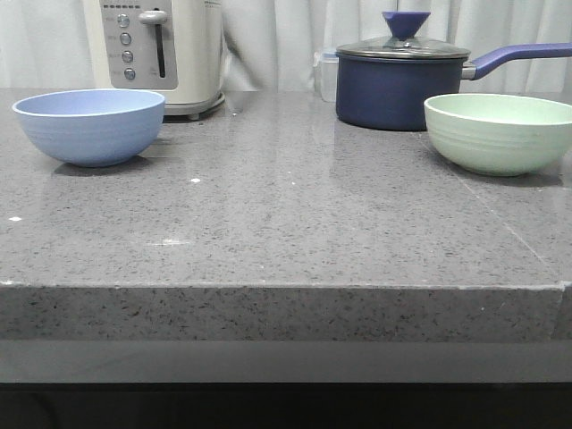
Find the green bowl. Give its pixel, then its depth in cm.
(489, 134), 35.5 cm
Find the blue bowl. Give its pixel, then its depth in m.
(88, 128), 0.371 m
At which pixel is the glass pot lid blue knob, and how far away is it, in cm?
(406, 24), 55.1 cm
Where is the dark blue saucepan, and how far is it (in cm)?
(376, 94), 53.3 cm
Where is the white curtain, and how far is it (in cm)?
(268, 45), 83.7 cm
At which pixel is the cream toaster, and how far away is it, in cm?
(171, 50), 54.3 cm
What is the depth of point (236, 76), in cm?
88.3
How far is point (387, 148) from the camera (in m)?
0.55
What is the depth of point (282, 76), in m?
0.82
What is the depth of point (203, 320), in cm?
25.2
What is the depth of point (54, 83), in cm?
83.2
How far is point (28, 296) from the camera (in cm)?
24.5
